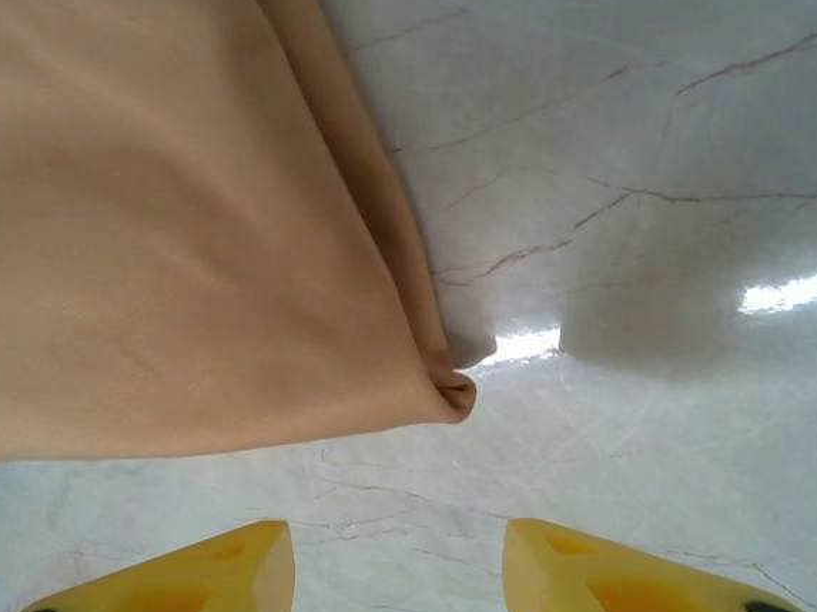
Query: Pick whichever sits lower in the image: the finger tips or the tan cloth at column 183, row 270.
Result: The finger tips.
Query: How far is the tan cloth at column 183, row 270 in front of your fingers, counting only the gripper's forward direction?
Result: 42mm.
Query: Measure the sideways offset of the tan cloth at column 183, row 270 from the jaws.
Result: Left 44mm.
